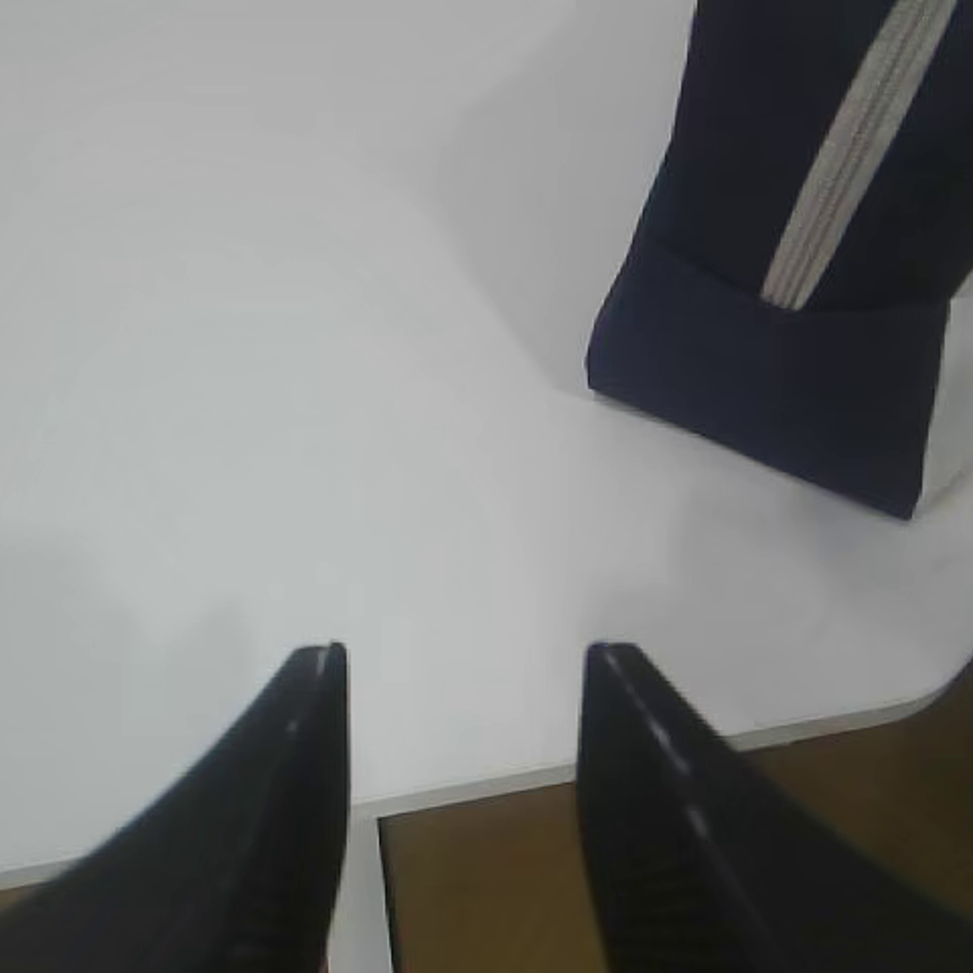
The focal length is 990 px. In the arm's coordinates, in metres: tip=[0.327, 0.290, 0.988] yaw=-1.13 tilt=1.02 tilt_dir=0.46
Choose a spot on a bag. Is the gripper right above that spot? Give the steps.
Bag: pixel (801, 244)
Going straight down, the gripper lands: below the picture
Gap right in the picture ~ 0.104 m
Gap up in the picture ~ 0.197 m
Picture right, in the arm's axes = (cos(yaw), sin(yaw)) = (cos(-1.13), sin(-1.13)) = (0.427, -0.904)
Picture up, in the arm's axes = (-sin(yaw), cos(yaw)) = (0.904, 0.427)
Move = gap right * picture right + gap up * picture up = 0.104 * (0.427, -0.904) + 0.197 * (0.904, 0.427) = (0.222, -0.010) m
New position = tip + move = (0.327, 0.290) + (0.222, -0.010) = (0.549, 0.280) m
Length of the move = sqrt(0.222**2 + (-0.010)**2) = 0.222 m
Lined up (within 0.02 m)? 0.222 >= 0.02, so no
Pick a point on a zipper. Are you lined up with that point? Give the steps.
Zipper: pixel (850, 153)
Going straight down, the gripper lands: below the picture
Gap right in the picture ~ 0.110 m
Gap up in the picture ~ 0.197 m
Picture right, in the arm's axes = (cos(yaw), sin(yaw)) = (cos(-1.13), sin(-1.13)) = (0.427, -0.904)
Picture up, in the arm's axes = (-sin(yaw), cos(yaw)) = (0.904, 0.427)
Move = gap right * picture right + gap up * picture up = 0.110 * (0.427, -0.904) + 0.197 * (0.904, 0.427) = (0.225, -0.015) m
New position = tip + move = (0.327, 0.290) + (0.225, -0.015) = (0.552, 0.275) m
Length of the move = sqrt(0.225**2 + (-0.015)**2) = 0.225 m
Lined up (within 0.02 m)? 0.225 >= 0.02, so no
